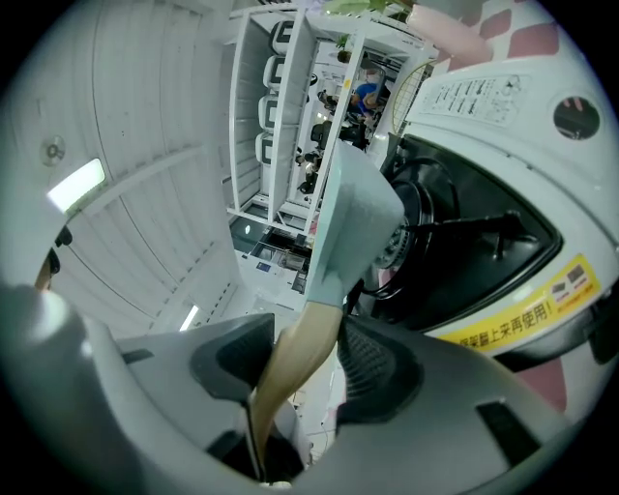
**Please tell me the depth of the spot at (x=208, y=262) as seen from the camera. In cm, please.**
260.4 cm

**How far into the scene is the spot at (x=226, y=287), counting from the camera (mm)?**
3945 mm

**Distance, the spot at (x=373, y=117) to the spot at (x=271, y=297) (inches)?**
190.5 in

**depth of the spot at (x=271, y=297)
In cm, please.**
411.1 cm

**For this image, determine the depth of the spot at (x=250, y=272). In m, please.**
4.645 m

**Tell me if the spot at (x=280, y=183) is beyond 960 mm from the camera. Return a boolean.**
True

